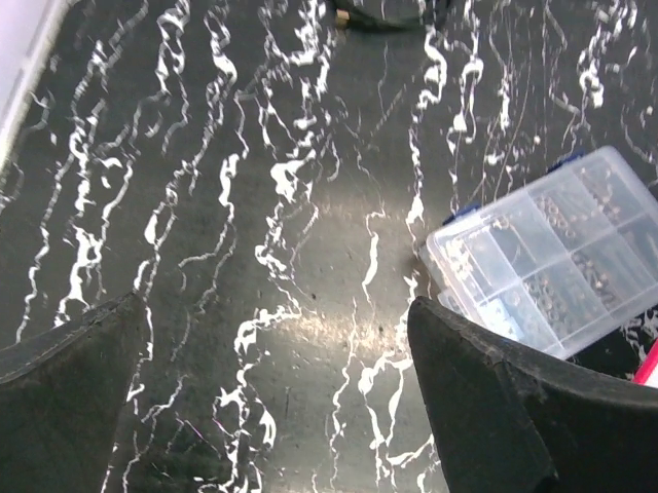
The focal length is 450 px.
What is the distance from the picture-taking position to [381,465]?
0.353 meters

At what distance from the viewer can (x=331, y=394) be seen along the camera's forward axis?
363mm

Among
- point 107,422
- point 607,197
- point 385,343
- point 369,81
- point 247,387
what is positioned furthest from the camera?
point 369,81

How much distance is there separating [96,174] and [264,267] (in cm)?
17.8

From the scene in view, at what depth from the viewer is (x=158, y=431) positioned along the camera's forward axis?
332mm

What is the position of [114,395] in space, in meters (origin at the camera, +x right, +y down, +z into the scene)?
(-0.059, 0.041, 0.116)

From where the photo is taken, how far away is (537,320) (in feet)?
1.207

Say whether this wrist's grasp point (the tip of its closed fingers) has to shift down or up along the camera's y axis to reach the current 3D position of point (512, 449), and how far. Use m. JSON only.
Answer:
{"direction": "down", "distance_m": 0.019}

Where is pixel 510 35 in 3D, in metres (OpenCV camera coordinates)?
(0.197, -0.231, 0.508)

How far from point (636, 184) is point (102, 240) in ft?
1.551

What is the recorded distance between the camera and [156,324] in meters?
0.356

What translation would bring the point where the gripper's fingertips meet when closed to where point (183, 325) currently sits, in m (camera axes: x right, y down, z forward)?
(-0.103, 0.046, 0.211)

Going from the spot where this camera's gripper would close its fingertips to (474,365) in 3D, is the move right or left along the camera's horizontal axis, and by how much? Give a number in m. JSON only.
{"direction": "right", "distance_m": 0.051}

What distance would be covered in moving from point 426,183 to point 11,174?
384 millimetres

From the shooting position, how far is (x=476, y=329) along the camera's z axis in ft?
0.375

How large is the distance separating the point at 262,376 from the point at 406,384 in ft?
0.391

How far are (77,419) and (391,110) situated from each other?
41.8cm

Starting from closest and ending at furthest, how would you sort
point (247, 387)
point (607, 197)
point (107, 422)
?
1. point (107, 422)
2. point (247, 387)
3. point (607, 197)

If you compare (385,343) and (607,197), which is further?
(607,197)

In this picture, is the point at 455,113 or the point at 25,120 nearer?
the point at 25,120

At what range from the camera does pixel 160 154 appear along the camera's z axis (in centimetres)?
40.2

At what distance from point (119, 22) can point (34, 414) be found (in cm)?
47.7

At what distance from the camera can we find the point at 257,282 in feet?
1.248

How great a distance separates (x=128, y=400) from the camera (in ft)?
1.100

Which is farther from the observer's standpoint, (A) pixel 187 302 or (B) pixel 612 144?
(B) pixel 612 144

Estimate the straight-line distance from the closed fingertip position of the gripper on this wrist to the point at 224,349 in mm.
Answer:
231

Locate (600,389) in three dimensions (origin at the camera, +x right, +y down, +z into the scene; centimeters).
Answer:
(4.3, 2.3, 7.6)
